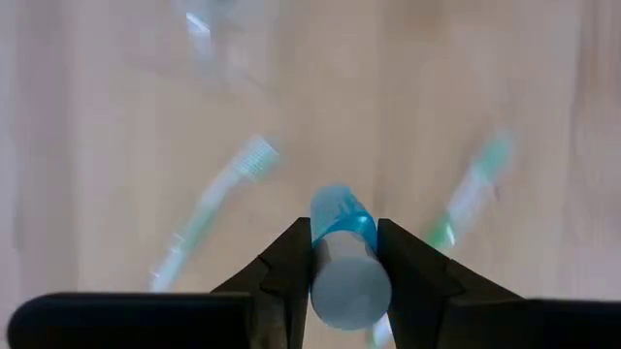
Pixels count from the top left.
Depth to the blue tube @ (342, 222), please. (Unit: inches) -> Looks like 4.2 in.
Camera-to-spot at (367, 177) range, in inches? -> Approximately 9.3 in.
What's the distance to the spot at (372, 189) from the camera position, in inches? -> 9.3 in, roughly.
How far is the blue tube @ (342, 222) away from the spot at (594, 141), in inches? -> approx 9.3 in
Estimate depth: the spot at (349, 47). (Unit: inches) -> It's about 9.1 in away.
